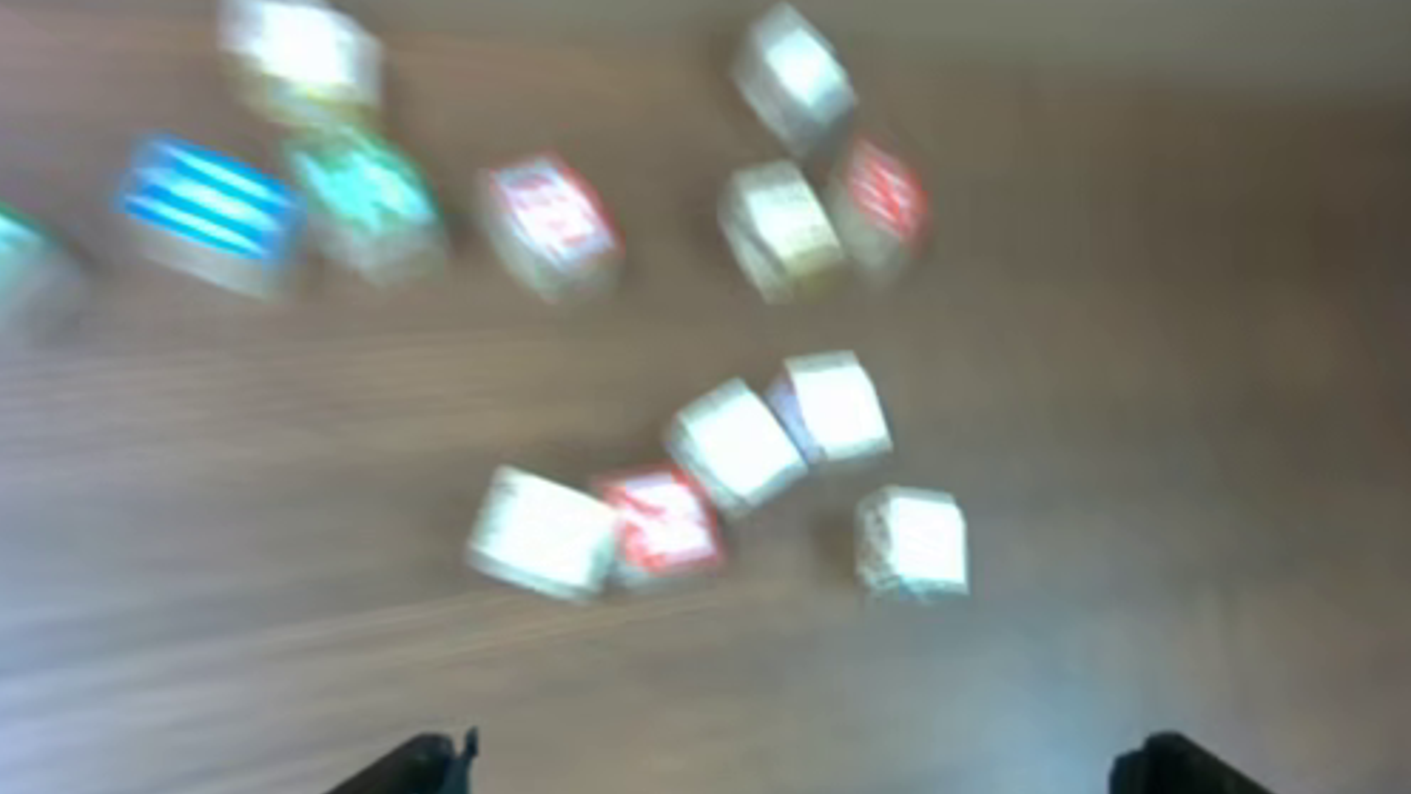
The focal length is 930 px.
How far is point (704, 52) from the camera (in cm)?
42.3
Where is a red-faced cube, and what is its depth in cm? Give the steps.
Location: (672, 547)
Edges: (618, 534), (709, 510)
Size in the image = √((709 - 618)² + (534 - 510)²) = 94 px
Physical size ≈ 3.2 cm
Depth = focal length · physical size / size in the image = 930 · 3.2 / 94 = 31.7 cm
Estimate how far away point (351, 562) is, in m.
0.302
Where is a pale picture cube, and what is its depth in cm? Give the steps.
Location: (544, 533)
Edges: (528, 587), (565, 488)
Size in the image = √((565 - 528)² + (587 - 488)²) = 106 px
Physical size ≈ 3.4 cm
Depth = focal length · physical size / size in the image = 930 · 3.4 / 106 = 29.8 cm
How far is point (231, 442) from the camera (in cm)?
30.1
